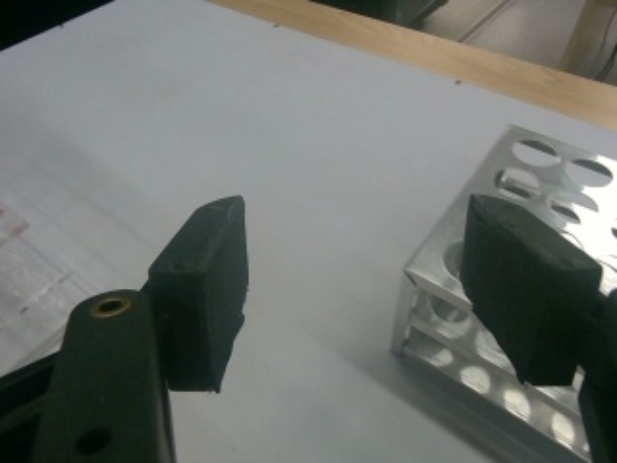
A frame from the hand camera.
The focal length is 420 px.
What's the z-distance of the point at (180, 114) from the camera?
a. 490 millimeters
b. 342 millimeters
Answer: b. 342 millimeters
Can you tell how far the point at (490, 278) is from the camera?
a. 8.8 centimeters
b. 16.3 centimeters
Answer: a. 8.8 centimeters
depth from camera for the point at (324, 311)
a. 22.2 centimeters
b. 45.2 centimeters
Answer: a. 22.2 centimeters
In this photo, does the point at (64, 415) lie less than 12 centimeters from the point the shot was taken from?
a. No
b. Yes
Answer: b. Yes
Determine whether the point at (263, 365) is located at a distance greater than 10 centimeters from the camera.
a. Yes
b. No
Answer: a. Yes
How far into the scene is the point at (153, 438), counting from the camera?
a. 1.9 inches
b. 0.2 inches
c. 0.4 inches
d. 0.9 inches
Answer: a. 1.9 inches
